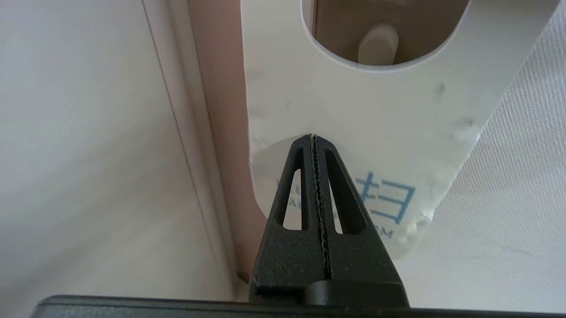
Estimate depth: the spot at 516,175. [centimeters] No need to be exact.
About 16 centimeters.
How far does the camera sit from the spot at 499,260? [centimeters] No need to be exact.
That's 20 centimeters.
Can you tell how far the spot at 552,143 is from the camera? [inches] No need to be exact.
About 6 inches.
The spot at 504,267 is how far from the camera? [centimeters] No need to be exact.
It's roughly 20 centimeters from the lens.
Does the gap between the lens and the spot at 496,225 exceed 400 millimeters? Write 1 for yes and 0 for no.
0
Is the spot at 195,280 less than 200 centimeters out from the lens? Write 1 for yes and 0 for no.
1
